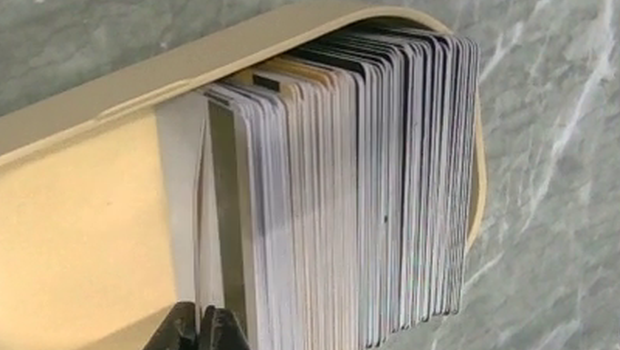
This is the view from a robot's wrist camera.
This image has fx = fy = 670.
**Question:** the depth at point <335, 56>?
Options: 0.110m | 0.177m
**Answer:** 0.177m

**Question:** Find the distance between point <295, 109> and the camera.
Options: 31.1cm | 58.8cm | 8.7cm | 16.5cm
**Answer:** 16.5cm

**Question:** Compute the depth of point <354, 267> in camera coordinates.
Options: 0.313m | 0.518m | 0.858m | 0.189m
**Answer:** 0.189m

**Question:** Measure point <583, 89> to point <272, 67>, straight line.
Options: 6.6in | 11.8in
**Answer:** 6.6in

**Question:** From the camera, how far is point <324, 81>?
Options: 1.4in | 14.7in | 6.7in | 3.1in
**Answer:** 6.7in

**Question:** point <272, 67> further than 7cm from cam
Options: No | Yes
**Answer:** Yes

